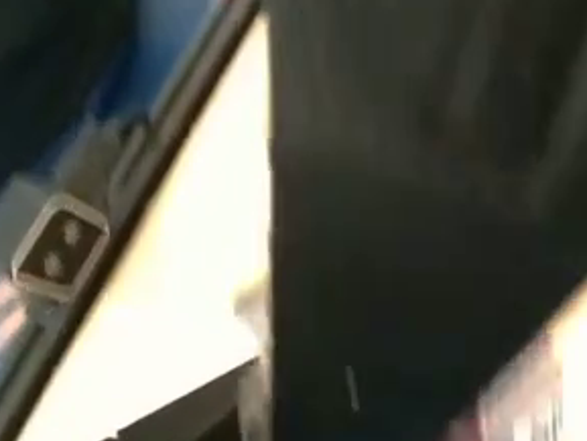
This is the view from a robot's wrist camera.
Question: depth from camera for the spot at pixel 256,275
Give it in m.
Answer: 0.354

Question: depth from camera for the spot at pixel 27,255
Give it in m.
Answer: 0.335

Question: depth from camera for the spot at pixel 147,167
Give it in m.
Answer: 0.386

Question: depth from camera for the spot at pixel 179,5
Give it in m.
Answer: 0.638

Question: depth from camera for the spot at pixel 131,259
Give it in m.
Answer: 0.379

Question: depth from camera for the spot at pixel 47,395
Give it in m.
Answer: 0.370

